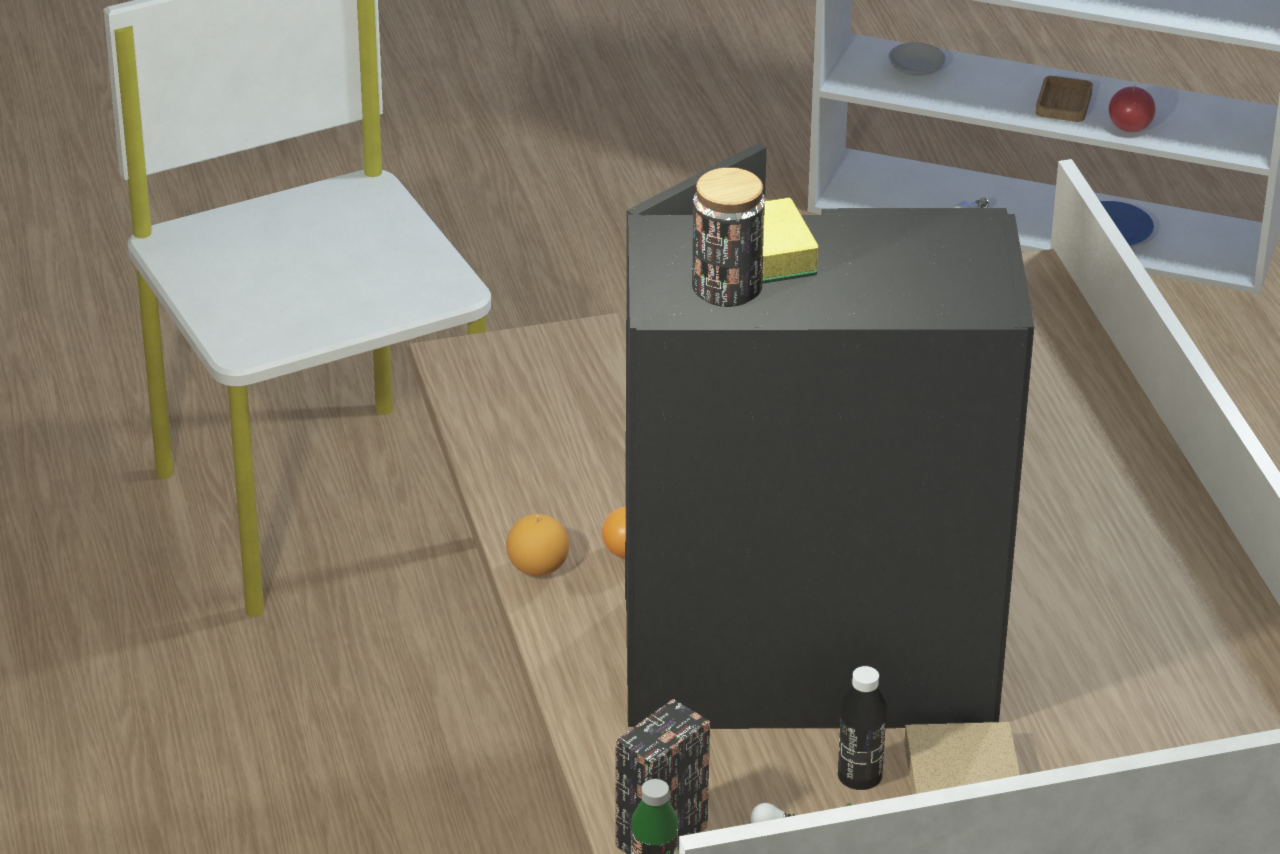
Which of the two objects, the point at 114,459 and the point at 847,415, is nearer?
the point at 847,415

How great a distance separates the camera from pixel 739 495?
406.3 cm

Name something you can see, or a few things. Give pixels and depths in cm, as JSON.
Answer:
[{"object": "box", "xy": [668, 760], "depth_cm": 400.7}, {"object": "sponge", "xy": [787, 243], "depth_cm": 398.7}]

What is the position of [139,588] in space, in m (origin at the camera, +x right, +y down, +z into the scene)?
(-0.764, 0.247, 5.426)

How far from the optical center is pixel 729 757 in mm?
4237

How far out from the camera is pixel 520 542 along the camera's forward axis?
446.4 centimetres

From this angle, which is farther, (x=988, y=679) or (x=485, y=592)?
(x=485, y=592)

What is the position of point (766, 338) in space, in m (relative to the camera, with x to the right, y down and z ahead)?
(0.140, -0.098, 3.930)

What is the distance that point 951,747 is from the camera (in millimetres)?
4207

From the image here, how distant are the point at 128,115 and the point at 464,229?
108.2 cm

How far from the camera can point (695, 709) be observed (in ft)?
13.972

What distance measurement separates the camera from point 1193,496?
464.5 cm

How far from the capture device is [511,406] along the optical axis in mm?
4793

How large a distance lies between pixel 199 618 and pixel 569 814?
27.88 inches

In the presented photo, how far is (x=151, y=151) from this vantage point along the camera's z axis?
5301mm

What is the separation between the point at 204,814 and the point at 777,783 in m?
1.142

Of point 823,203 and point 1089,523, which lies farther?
point 823,203

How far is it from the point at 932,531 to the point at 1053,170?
7.827ft
